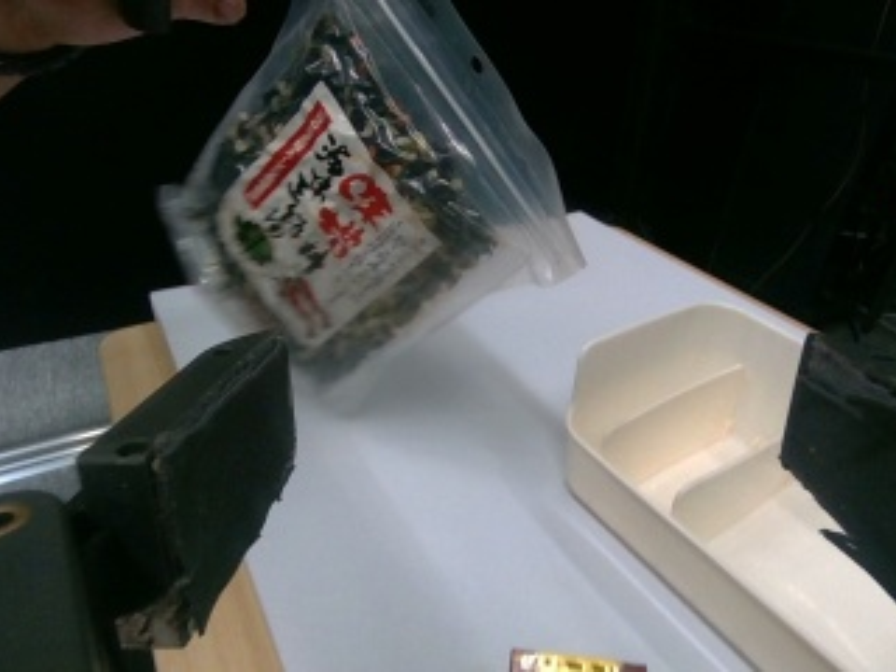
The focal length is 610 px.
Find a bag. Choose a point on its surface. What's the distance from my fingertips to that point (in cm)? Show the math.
Where the fingertips would meet: pixel (525, 370), depth ~ 11.2 cm
Bag: pixel (365, 205), depth ~ 32.4 cm
Forward = object depth - fingertip depth = 32.4 - 11.2 = 21.2 cm
Right of the fingertips ~ -6.8 cm
Down from the fingertips ~ -7.5 cm
Distance = sqrt(forward**2 + right**2 + down**2) = sqrt(21.2**2 + (-6.8)**2 + (-7.5)**2) = 23.5 cm
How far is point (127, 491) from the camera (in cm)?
6.1
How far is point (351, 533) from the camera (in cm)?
33.6
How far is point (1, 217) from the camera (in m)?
1.131
